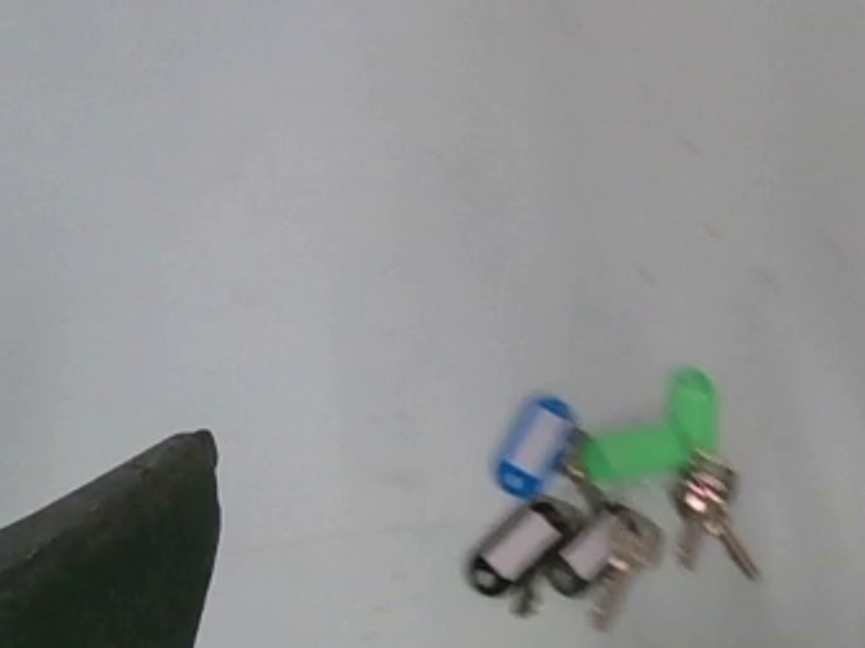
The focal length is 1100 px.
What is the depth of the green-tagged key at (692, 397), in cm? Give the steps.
Actual size: about 4.0 cm
Edges: (692, 368), (692, 450)
Apparent size = 450 - 368 = 82 px
Depth = focal length * actual size / apparent size = 1100 * 4.0 / 82 = 53.7 cm
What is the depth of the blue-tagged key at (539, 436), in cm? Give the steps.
Actual size: about 4.9 cm
Edges: (512, 496), (557, 399)
Apparent size = sqrt((557 - 512)^2 + (496 - 399)^2) = 107 px
Depth = focal length * actual size / apparent size = 1100 * 4.9 / 107 = 50.4 cm
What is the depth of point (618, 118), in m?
0.580
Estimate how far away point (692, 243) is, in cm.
55.7
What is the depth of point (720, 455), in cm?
50.7
